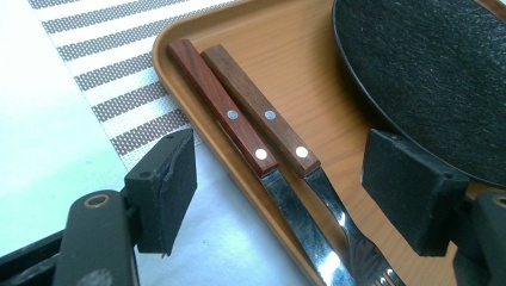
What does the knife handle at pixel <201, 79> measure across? 1.3cm
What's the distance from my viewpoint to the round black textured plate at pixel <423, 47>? 21.9cm
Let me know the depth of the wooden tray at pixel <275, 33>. 19.5cm
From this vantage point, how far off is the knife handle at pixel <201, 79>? 15.0cm
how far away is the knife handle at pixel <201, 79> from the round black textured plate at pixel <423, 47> 19.3cm
